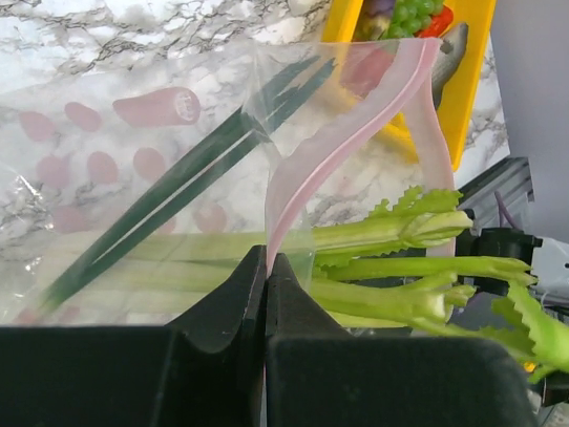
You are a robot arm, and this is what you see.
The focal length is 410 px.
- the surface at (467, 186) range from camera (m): 0.687
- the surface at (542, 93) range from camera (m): 0.715
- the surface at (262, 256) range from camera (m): 0.133
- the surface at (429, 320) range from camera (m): 0.169
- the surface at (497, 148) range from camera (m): 0.736
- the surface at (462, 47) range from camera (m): 0.567
